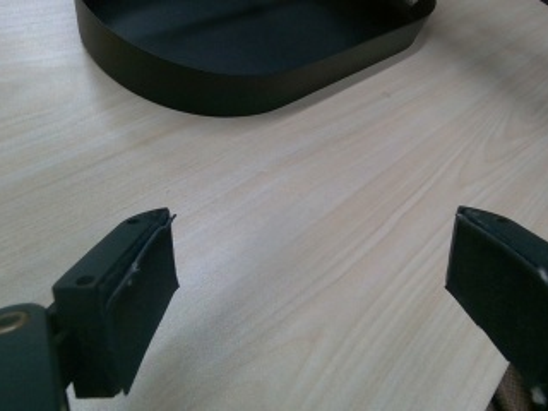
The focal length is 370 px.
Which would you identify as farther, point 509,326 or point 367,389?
point 367,389

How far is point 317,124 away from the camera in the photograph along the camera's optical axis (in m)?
0.226

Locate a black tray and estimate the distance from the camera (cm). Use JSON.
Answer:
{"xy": [196, 81], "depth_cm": 18.4}

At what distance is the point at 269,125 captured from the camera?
21.4 cm

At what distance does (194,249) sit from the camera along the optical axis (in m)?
0.160

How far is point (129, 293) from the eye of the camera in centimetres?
7.3

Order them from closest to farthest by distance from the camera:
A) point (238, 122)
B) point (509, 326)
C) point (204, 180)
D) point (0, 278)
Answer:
point (509, 326)
point (0, 278)
point (204, 180)
point (238, 122)

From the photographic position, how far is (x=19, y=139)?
0.166m

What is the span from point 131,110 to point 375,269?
0.148 meters

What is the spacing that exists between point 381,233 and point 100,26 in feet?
0.570

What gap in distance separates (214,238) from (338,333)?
0.067 meters

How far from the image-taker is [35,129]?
171 mm

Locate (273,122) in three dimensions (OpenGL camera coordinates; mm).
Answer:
(0, 48, -216)

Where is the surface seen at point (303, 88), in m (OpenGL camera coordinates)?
(0.018, 0.071, -0.226)

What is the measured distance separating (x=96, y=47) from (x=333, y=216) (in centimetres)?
15.1

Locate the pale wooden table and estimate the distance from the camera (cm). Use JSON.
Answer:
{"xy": [324, 172], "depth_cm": 20.6}

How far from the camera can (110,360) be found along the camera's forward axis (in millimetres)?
67

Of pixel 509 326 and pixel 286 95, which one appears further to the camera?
pixel 286 95

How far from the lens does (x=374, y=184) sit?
0.693ft
